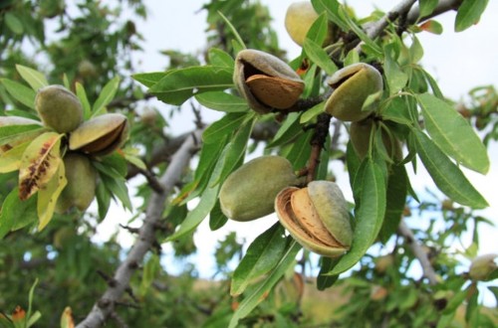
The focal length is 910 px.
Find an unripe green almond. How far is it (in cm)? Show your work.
Location: (255, 187)
Edges: (223, 212), (289, 162)
Size in pixels = sqrt((289 - 223)^2 + (212 - 162)^2) = 83 px
Real size: about 4.2 cm
Distance = focal length * real size / size in pixels = 910 * 4.2 / 83 = 46.0 cm
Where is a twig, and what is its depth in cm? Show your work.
Location: (318, 144)
Edges: (308, 182), (326, 113)
Size in pixels = sqrt((326 - 308)^2 + (182 - 113)^2) = 71 px
Real size: about 3.8 cm
Distance = focal length * real size / size in pixels = 910 * 3.8 / 71 = 48.7 cm
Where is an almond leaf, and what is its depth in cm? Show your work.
Location: (50, 196)
Edges: (38, 229), (63, 162)
Size in pixels = sqrt((63 - 38)^2 + (229 - 162)^2) = 72 px
Real size: about 4.0 cm
Distance = focal length * real size / size in pixels = 910 * 4.0 / 72 = 50.6 cm
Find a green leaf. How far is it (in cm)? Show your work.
Location: (366, 215)
Edges: (349, 268), (377, 165)
Size in pixels = sqrt((377 - 349)^2 + (268 - 165)^2) = 107 px
Real size: about 5.2 cm
Distance = focal length * real size / size in pixels = 910 * 5.2 / 107 = 44.2 cm
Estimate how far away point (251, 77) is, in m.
0.45
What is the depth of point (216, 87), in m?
0.49
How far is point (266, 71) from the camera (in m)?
0.45
